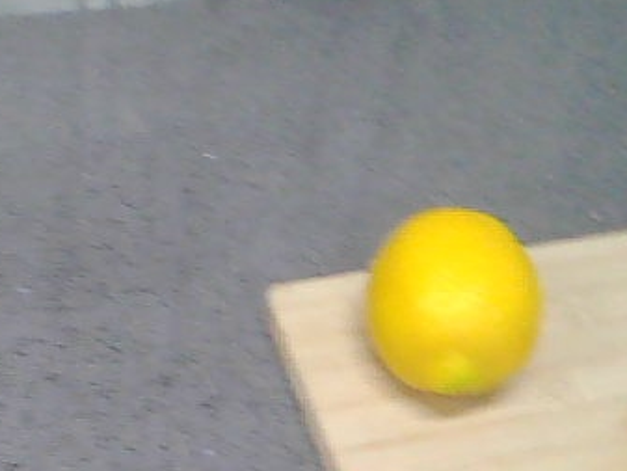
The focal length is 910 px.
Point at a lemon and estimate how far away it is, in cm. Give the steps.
Position in the image: (454, 302)
Opposite edges: (454, 207), (454, 393)
Apparent size = 393 - 207 = 186 px
True size ~ 7.5 cm
Distance from the camera = focal length * true size / apparent size = 910 * 7.5 / 186 = 36.7 cm
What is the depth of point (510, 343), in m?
0.342
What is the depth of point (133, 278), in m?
0.454
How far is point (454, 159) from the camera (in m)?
0.525
